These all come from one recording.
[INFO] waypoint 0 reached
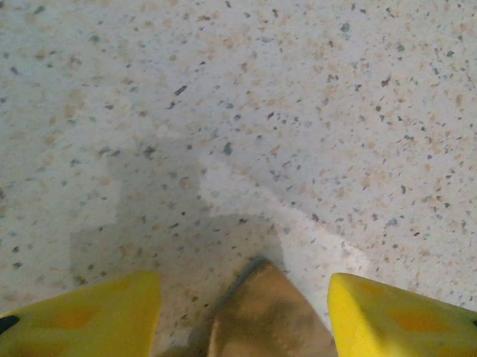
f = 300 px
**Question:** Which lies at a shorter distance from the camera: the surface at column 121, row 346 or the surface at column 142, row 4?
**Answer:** The surface at column 121, row 346.

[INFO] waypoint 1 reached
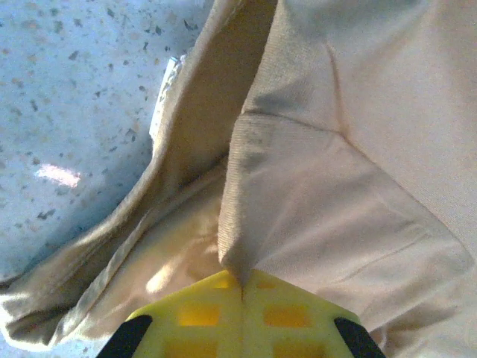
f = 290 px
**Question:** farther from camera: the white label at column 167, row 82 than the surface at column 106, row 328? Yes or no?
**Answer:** No.

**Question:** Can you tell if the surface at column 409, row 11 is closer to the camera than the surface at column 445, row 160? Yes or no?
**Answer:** Yes.

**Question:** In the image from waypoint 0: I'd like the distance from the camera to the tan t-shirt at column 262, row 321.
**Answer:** 11.3 cm.

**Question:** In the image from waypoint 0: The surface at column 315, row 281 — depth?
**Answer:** 12.0 cm.

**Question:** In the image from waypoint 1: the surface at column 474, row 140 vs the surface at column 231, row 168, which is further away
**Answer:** The surface at column 474, row 140.

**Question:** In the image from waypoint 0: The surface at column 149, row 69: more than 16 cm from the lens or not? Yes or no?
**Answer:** No.

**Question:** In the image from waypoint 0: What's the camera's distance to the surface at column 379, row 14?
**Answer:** 12.4 cm.

